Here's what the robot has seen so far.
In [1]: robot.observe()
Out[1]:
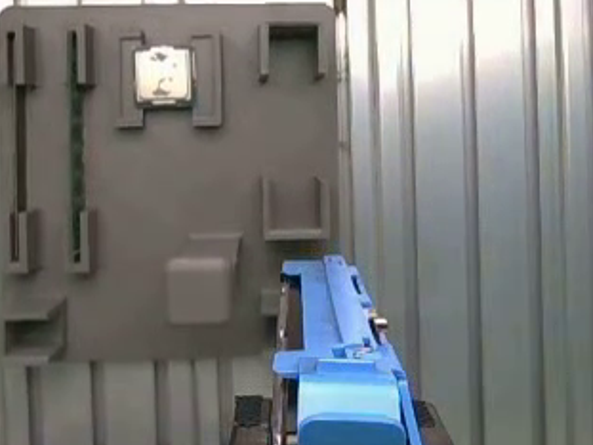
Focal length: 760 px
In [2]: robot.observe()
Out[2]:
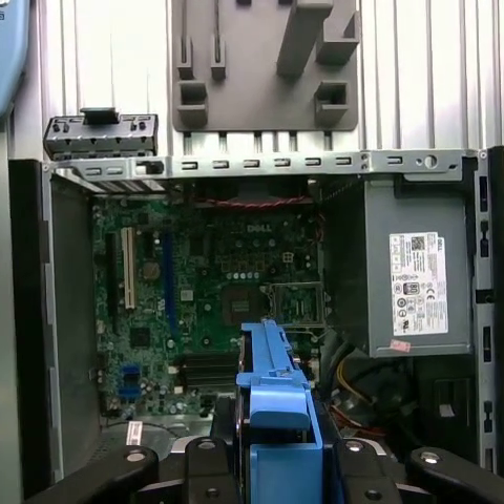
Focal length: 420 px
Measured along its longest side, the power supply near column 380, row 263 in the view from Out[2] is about 12.2 centimeters.
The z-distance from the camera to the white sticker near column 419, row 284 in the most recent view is 31.4 centimeters.
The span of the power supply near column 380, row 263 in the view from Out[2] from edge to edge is 8.0 centimeters.
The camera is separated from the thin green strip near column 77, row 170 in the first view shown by 45.4 centimeters.
